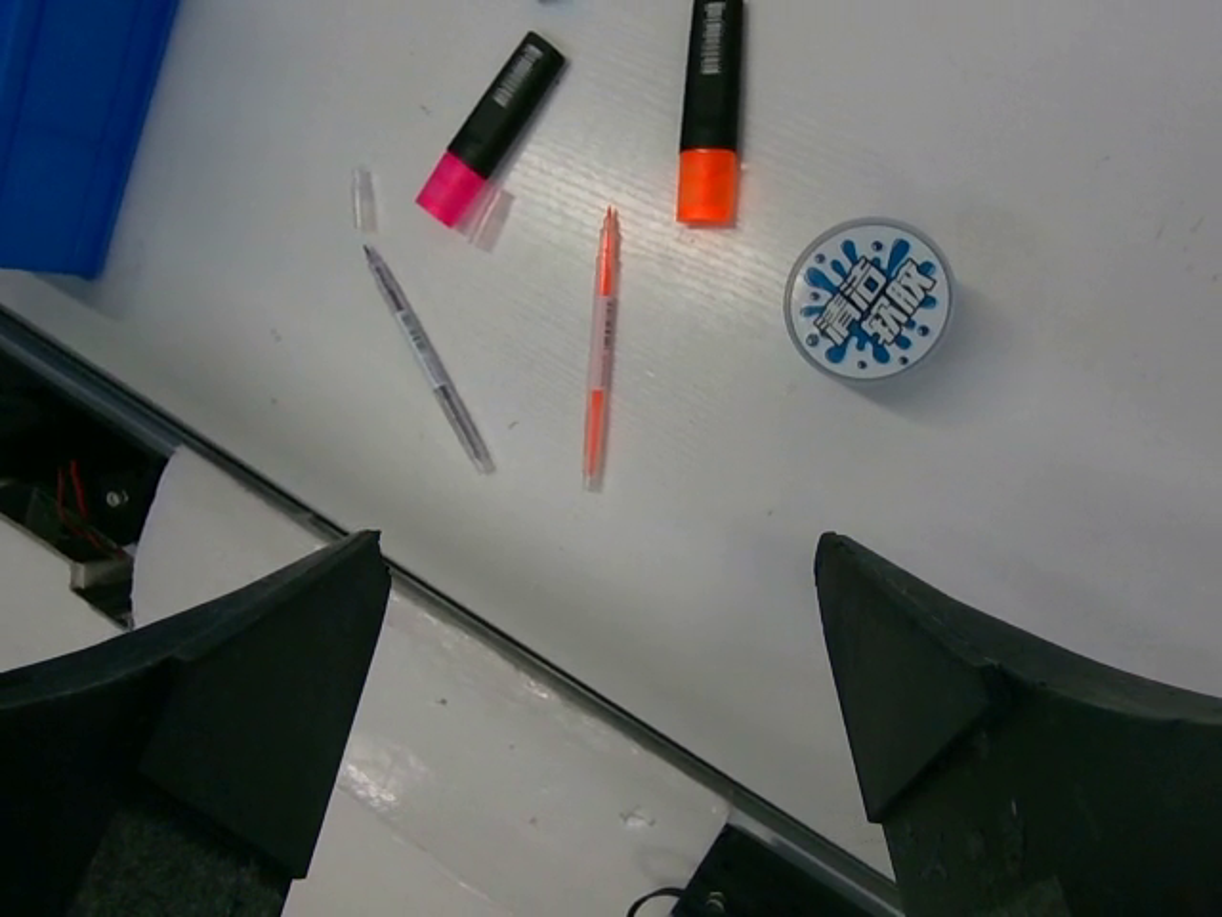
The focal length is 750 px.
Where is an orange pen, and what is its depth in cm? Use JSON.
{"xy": [608, 247], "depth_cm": 38.0}
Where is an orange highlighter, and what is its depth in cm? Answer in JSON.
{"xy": [715, 52], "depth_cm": 34.4}
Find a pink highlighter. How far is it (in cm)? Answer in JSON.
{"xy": [489, 132], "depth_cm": 38.0}
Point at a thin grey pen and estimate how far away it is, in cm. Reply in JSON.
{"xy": [405, 316], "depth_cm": 41.6}
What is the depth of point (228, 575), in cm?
47.4
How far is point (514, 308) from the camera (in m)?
0.40
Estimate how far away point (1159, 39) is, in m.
0.30
